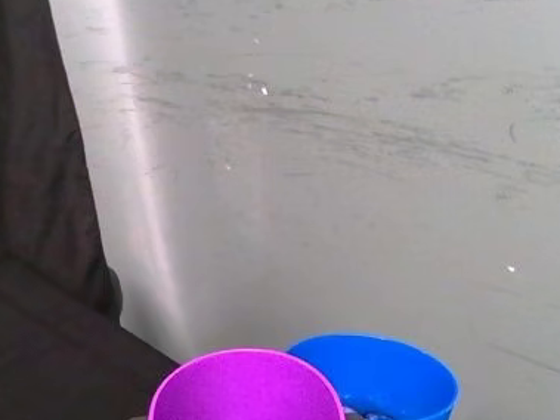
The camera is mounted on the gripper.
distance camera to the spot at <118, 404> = 0.470 m.
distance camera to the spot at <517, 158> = 0.538 m.
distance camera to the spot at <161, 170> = 0.971 m.
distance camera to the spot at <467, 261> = 0.604 m.
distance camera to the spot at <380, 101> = 0.621 m.
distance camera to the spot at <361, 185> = 0.672 m.
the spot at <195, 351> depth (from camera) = 1.097 m.
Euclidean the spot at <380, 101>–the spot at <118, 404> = 0.392 m.
